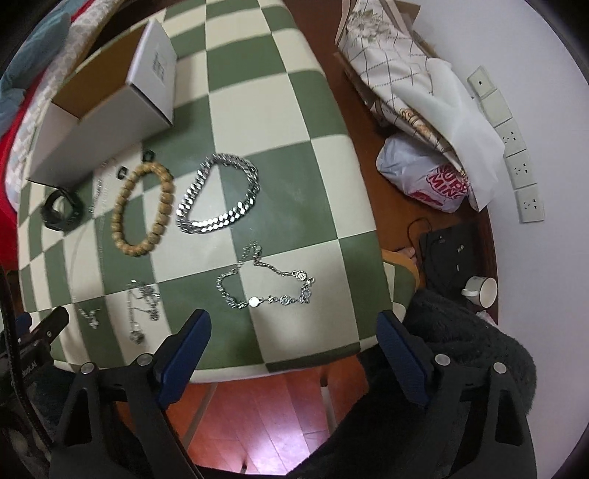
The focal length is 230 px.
- 3D distance between the point at column 260, row 66 and the point at column 477, row 162: 45.9 centimeters.
- depth to the point at column 189, row 289: 16.6 centimeters.
- distance camera to the point at column 184, row 187: 16.6 centimeters.
- camera range to the point at column 397, row 147: 51.4 centimeters.
- distance camera to the point at column 218, row 419: 61.2 centimeters.
- sensor-to-point at column 360, row 328 distance: 16.4 centimeters.
- greater camera distance (the point at column 260, row 66, the point at column 477, row 162): The point at column 477, row 162.
